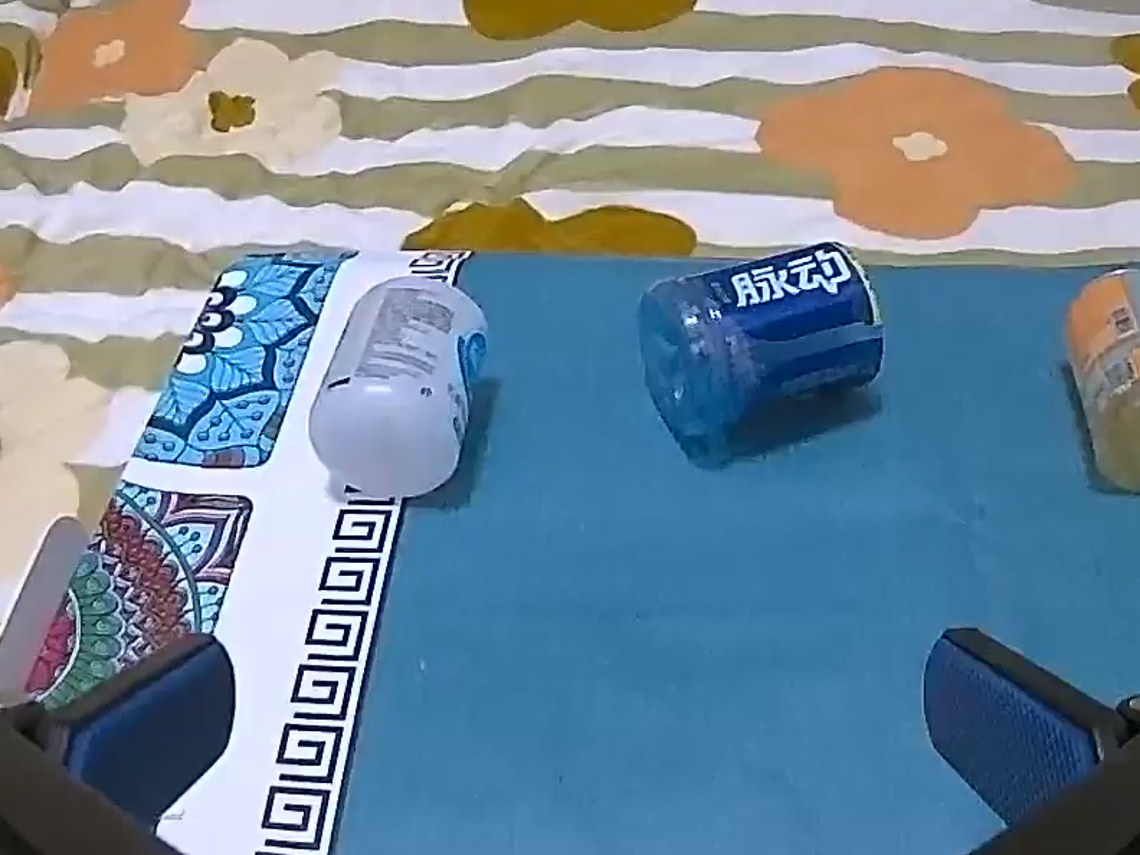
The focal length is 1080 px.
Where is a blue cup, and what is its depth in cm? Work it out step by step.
Location: (765, 346)
Opposite edges: (646, 378), (882, 328)
Size in the image = sqrt((882 - 646)^2 + (378 - 328)^2) = 241 px
Physical size ≈ 10.0 cm
Depth = focal length * physical size / size in the image = 1080 * 10.0 / 241 = 44.8 cm
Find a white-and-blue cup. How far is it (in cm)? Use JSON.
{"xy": [400, 382], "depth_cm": 40.3}
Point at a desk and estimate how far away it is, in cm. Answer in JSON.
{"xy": [671, 626], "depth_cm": 38.7}
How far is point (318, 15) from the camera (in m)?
1.187
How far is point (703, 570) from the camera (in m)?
0.405
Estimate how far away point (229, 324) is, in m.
0.520
